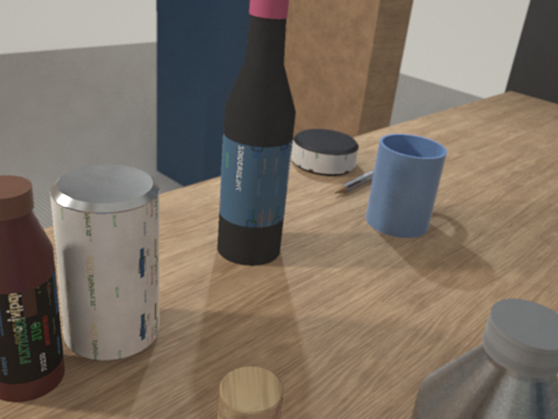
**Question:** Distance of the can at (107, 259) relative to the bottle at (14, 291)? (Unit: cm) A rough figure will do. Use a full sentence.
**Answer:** As the crow flies, the bottle at (14, 291) to the can at (107, 259) is 5 centimetres.

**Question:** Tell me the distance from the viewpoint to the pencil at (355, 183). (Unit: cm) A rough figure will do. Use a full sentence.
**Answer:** Relative to the camera, the pencil at (355, 183) sits at a depth of 69 centimetres.

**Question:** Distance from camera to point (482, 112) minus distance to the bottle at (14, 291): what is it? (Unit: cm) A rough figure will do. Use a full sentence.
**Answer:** The extra depth of point (482, 112) over the bottle at (14, 291) is 73 centimetres.

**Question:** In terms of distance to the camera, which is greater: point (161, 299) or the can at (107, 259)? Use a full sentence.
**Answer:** Given point (161, 299) and the can at (107, 259), the farther one from the lens is point (161, 299).

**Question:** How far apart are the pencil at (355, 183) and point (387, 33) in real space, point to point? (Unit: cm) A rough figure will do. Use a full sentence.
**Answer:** From the pencil at (355, 183) to point (387, 33) it is 123 centimetres.

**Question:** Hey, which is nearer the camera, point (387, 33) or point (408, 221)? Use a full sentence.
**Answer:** Between point (387, 33) and point (408, 221), the lens is nearest to point (408, 221).

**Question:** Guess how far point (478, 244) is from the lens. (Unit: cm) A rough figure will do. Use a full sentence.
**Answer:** The image puts point (478, 244) at a depth of 60 centimetres.

